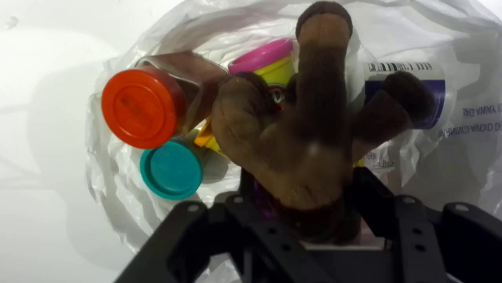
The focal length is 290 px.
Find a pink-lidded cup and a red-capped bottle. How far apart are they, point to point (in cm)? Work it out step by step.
Pink-lidded cup: at (270, 59), depth ≈ 19.4 cm
Red-capped bottle: at (139, 108), depth ≈ 15.3 cm
Difference across the image ≈ 8.2 cm
Depth difference = 19.4 - 15.3 = 4.1 cm
Distance = √(difference across the image² + depth difference²) = √(8.2² + 4.1²) = 9.2 cm
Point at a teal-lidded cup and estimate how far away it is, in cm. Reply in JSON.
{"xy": [172, 169], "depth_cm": 22.2}
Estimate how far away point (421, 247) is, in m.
0.087
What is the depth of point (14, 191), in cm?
34.3
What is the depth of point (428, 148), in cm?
22.5
